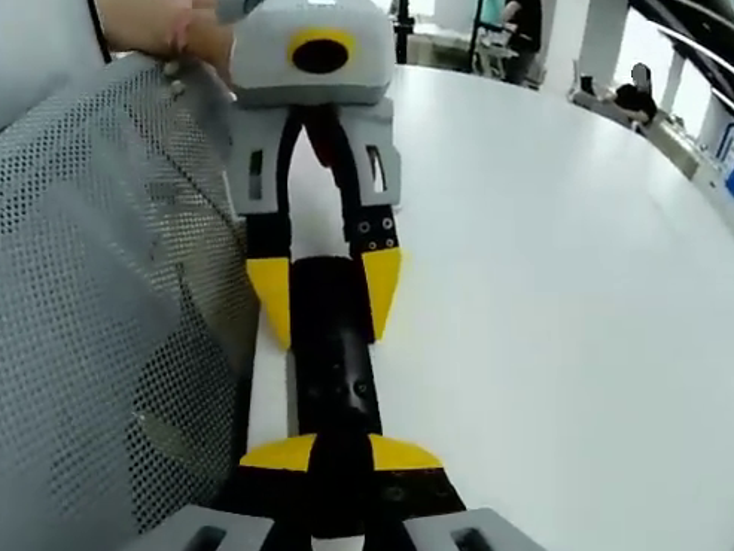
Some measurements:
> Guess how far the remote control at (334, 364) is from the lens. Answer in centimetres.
Estimated at 14.1 centimetres.
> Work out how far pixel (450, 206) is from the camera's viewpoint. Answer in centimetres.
That's 25.5 centimetres.
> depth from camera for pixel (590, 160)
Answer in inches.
The camera is 15.4 inches from pixel (590, 160).
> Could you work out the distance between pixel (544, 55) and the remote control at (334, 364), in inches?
Estimated: 159.3 inches.
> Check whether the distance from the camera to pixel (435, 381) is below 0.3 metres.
yep
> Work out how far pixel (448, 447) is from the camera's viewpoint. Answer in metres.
I'd say 0.134 metres.
